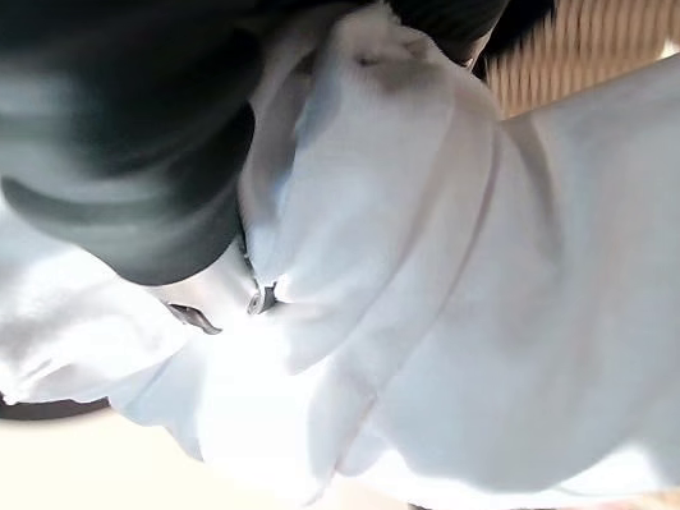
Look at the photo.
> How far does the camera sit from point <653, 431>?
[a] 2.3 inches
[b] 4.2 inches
[b]
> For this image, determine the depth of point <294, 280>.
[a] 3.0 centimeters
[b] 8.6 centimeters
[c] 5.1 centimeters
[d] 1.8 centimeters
[b]
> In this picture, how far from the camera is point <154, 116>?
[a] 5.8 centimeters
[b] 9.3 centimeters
[a]
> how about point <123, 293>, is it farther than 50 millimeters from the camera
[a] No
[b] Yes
[b]
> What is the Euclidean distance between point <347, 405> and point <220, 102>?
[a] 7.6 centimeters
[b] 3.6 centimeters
[a]
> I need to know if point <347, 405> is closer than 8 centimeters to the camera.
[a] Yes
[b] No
[b]
